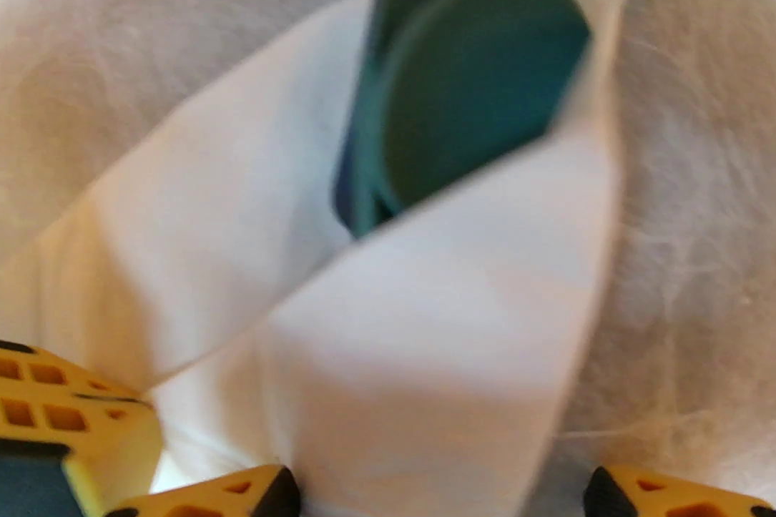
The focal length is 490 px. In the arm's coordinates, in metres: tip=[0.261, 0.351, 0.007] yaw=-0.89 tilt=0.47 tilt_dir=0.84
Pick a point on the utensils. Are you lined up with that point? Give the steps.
Utensils: at (463, 91)
Where the gripper would land: (446, 480)
Error right in the picture ≈ 0.004 m
Error up in the picture ≈ 0.073 m
Picture right, in the arm's axes = (cos(yaw), sin(yaw)) = (cos(-0.89), sin(-0.89)) = (0.629, -0.777)
Picture up, in the arm's axes = (-sin(yaw), cos(yaw)) = (0.777, 0.629)
Move = error right × picture right + error up × picture up = 0.004 × (0.629, -0.777) + 0.073 × (0.777, 0.629) = (0.059, 0.043) m
Goal = tip + move = (0.261, 0.351) + (0.059, 0.043) = (0.320, 0.394) m
Length of the move = √(0.059² + 0.043²) = 0.073 m
Lined up (within 0.02 m)? 0.073 ≥ 0.02, so no
